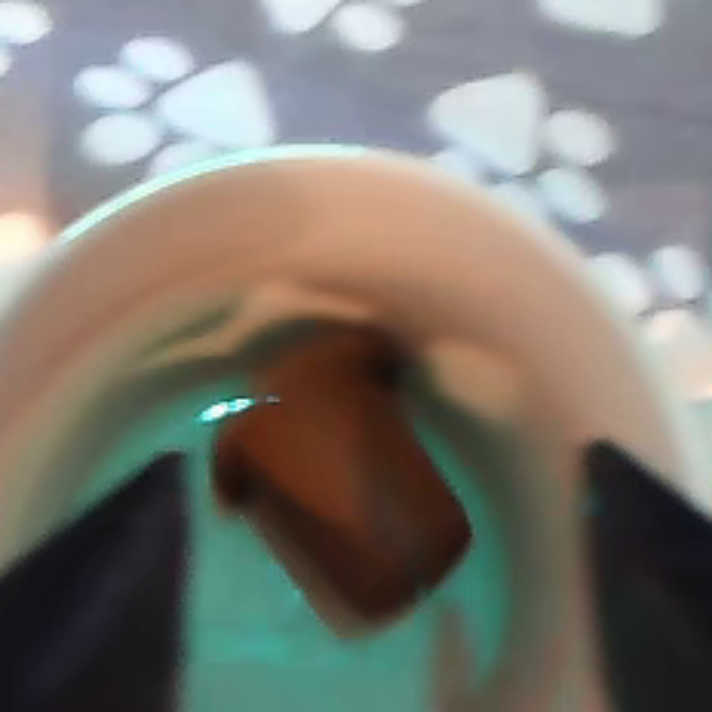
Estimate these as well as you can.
Considering only the image's vertical axis, the way the coffee cup lies from the brown coffee capsule is up.
Moving the brown coffee capsule over to the coffee cup requires a horizontal shift in the frame to the left.
